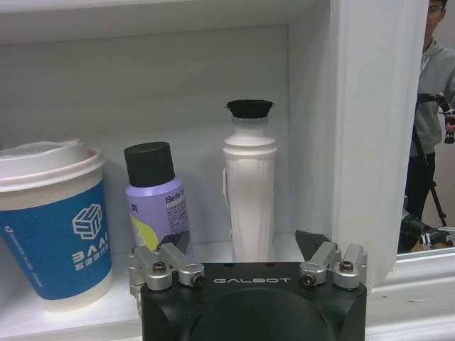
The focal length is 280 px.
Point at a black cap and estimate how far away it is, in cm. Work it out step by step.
Location: (149, 160)
Endpoints: (127, 168), (171, 160)
Apparent size = √((171 − 127)² + (168 − 160)²) = 45 px
True size ≈ 3.3 cm
Depth = focal length × true size / apparent size = 280 × 3.3 / 45 = 20.5 cm
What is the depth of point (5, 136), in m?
0.248
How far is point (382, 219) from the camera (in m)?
0.182
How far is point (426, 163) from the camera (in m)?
1.619
